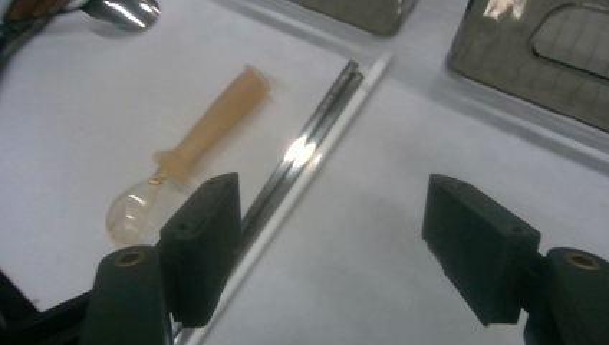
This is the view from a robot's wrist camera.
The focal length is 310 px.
- Measure how much further back the point at (263, 164) is relative to the point at (504, 318). In centimeters, please. Tell me briefly.
- 11.1 centimetres behind.
- What's the camera depth reading for the chopsticks @ (308, 153), in centimeters? Tell me briefly.
- Somewhere near 18.2 centimetres.
- If you measured from the camera, would the point at (550, 35) or the point at (127, 276) be closer? Tell me briefly.
- The point at (127, 276), by the look of it.
